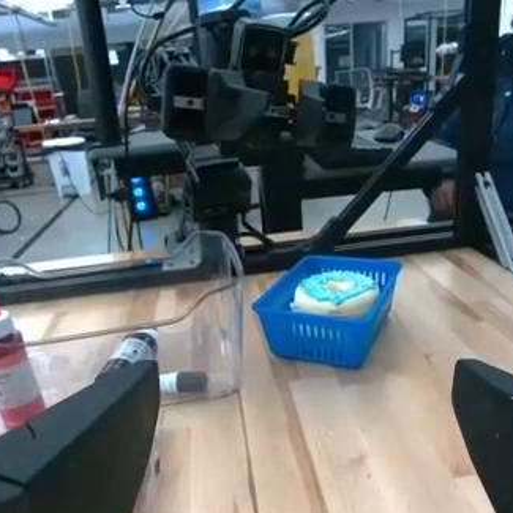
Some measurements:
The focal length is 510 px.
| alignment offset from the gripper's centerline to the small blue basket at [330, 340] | Right by 1.9 inches, down by 5.7 inches. |
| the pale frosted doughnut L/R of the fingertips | Right. |
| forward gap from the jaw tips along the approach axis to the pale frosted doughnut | 13.9 inches. |
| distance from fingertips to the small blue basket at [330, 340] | 14.1 inches. |
